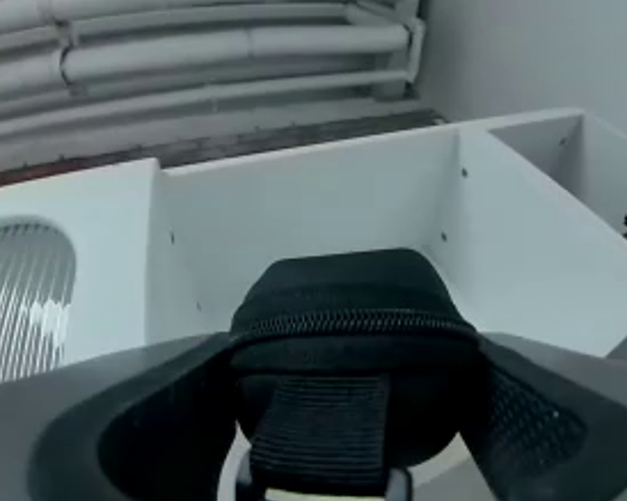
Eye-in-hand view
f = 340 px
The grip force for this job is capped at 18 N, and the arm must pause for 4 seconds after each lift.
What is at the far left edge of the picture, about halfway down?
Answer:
It is a ribbed, see-through panel with a rounded top, set in a white surface.
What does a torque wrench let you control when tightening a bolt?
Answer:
How much turning force is applied.
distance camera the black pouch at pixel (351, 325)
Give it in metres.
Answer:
0.094 m
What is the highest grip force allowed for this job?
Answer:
The grip force must not go above 18 N.
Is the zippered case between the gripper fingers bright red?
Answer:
No, it's black.
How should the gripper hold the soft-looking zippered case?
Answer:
Grip it gently but firmly on both sides, without squashing it or catching the zip.
